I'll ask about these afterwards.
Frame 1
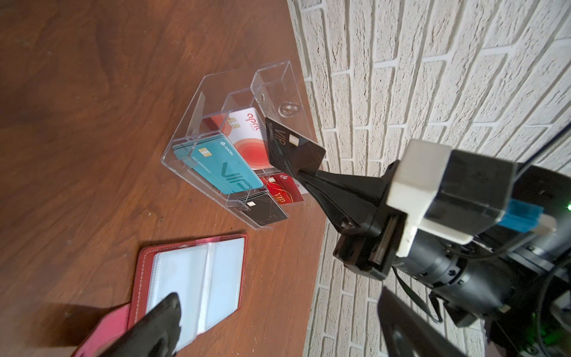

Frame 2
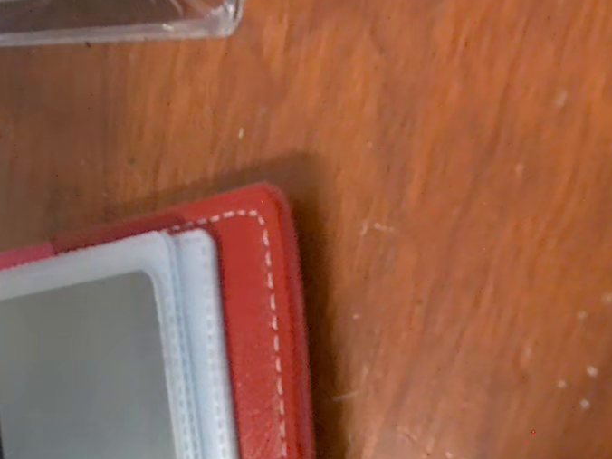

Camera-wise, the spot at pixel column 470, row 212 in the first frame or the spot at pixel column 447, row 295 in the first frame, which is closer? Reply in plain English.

The spot at pixel column 470, row 212 in the first frame is nearer.

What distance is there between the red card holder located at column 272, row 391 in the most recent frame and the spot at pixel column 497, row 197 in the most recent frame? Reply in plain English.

Straight line: 3.9 centimeters.

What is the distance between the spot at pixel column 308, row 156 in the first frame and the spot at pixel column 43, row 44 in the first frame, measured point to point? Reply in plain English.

I get 17.8 centimeters.

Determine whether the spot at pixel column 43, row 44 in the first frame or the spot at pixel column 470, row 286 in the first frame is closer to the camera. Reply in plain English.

The spot at pixel column 43, row 44 in the first frame, I think.

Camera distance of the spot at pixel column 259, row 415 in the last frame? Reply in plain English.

It's 8.6 centimeters away.

